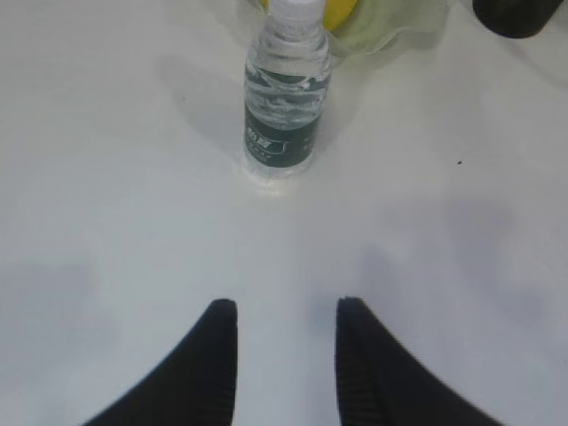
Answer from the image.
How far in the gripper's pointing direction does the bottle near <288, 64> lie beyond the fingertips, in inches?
8.0
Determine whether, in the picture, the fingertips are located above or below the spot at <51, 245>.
below
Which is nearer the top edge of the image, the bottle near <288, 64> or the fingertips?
the bottle near <288, 64>
